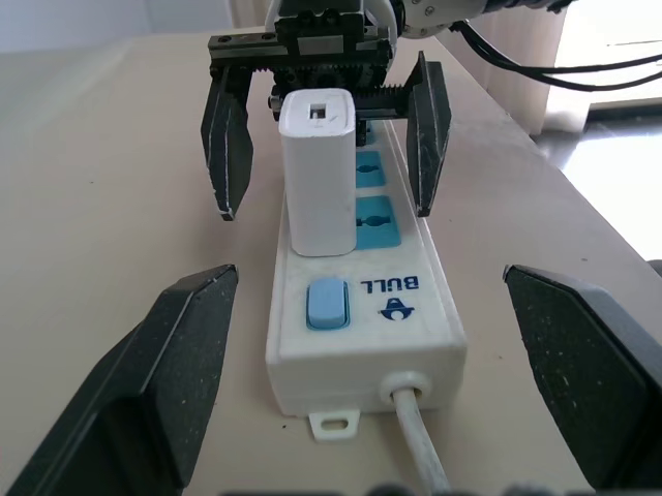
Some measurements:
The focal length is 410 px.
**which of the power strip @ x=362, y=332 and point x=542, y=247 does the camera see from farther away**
point x=542, y=247

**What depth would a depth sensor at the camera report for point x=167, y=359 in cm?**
6.3

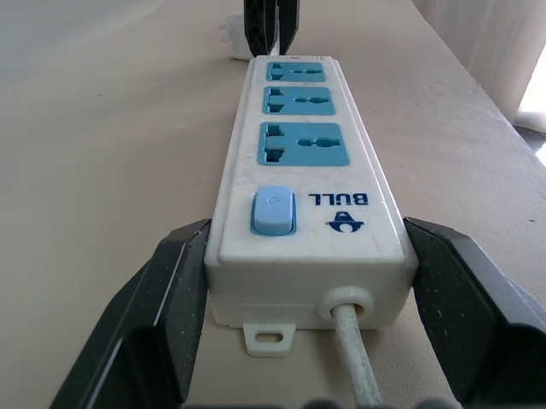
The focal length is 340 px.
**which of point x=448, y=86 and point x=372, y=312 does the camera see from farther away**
point x=448, y=86

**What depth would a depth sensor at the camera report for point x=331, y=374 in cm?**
9.5

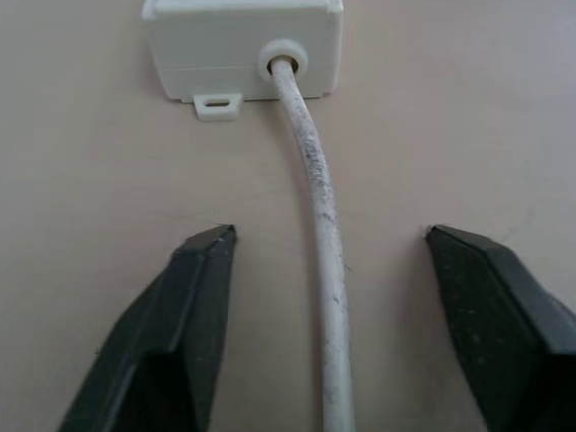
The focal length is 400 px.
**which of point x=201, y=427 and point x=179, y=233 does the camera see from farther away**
point x=179, y=233

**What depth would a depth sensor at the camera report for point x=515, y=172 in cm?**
11.3

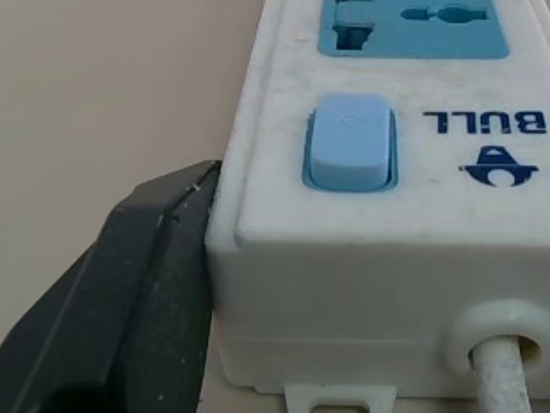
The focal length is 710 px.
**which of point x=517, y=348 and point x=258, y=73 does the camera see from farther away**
point x=258, y=73

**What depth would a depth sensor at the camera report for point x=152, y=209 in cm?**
8.4

